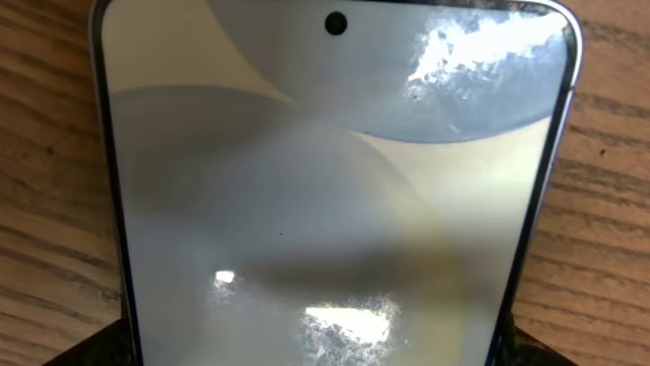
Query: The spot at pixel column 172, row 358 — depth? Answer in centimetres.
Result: Close to 8.5 centimetres.
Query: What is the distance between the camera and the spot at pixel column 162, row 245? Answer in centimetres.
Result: Approximately 7.7 centimetres.
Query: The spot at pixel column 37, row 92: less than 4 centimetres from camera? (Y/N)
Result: N
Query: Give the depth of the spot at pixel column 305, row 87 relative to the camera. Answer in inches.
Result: It's 2.6 inches away.
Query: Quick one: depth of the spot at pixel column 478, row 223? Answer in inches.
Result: Approximately 2.9 inches.
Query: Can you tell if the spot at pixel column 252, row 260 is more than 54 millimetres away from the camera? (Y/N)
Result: Y
